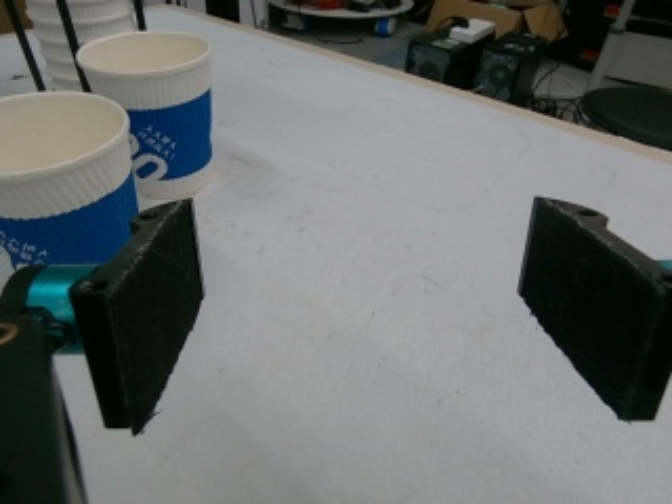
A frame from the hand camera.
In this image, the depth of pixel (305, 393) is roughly 20.6cm.
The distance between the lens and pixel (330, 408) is 20.1cm.
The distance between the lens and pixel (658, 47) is 152.1cm.
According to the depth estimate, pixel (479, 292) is 26.0cm from the camera.
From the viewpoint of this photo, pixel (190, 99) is 27.5cm away.
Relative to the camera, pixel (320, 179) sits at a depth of 34.2cm.
